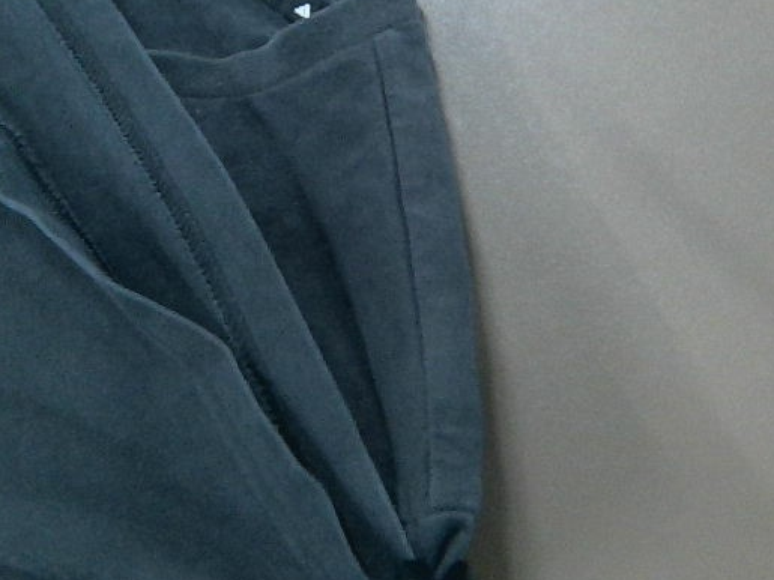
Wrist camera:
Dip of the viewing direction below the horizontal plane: 77 deg
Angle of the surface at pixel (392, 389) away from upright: 70 deg
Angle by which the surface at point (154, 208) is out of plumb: 86 deg
